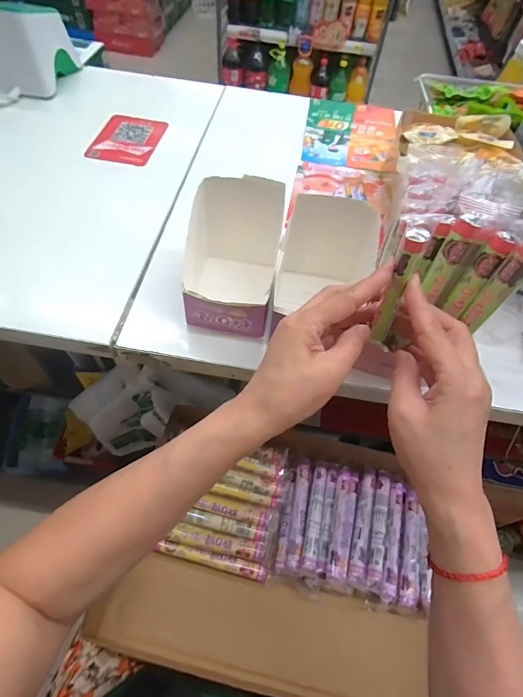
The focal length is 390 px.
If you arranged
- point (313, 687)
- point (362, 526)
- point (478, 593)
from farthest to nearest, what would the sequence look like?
point (362, 526), point (313, 687), point (478, 593)

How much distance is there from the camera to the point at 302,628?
456 millimetres

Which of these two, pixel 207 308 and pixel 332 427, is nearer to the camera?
pixel 207 308

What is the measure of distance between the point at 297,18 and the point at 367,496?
213.2 cm

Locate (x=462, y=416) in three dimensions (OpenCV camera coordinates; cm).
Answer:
(12.5, 4.2, 24.0)

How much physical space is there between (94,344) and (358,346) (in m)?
0.262

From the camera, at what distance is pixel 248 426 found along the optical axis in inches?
10.32

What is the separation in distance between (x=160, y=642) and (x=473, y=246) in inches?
20.33

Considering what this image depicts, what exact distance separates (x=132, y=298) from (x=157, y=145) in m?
0.296

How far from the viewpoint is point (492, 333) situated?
0.425 meters

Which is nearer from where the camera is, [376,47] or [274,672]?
[274,672]

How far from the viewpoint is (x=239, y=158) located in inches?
24.41

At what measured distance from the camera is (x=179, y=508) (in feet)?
0.912

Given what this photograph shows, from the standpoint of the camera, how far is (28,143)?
21.92 inches

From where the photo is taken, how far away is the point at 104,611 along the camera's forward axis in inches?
17.41

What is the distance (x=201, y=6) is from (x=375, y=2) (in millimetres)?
785

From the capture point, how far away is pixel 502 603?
0.236 metres

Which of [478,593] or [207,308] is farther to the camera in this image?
[207,308]

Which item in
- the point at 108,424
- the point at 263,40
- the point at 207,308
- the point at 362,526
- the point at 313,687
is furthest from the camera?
the point at 263,40

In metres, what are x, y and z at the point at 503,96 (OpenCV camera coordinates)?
(0.367, -0.382, 0.586)

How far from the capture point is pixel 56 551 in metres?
0.251

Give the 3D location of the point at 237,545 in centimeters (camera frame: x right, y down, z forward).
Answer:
(-3.0, 24.1, 47.3)

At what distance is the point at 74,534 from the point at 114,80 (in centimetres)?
74.1
